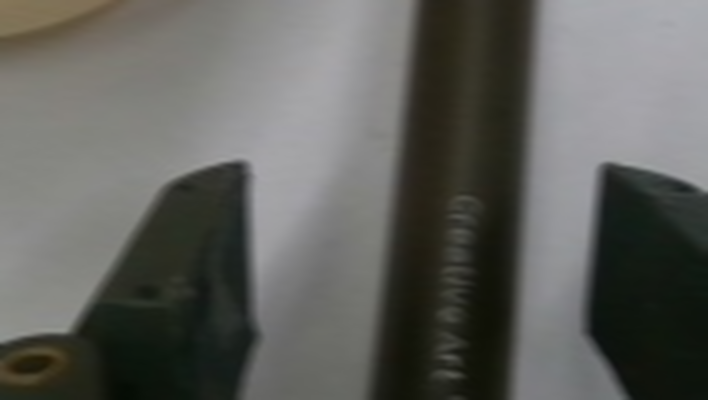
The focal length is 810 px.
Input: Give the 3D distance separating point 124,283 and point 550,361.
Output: ~7.3 centimetres
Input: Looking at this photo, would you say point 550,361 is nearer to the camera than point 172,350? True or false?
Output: false
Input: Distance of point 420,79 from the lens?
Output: ~12.1 centimetres
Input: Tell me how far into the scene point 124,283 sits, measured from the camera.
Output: ~7.4 centimetres
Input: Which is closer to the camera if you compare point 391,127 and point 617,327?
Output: point 617,327
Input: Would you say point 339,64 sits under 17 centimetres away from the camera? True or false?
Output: true
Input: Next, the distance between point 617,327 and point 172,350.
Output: ~5.3 centimetres
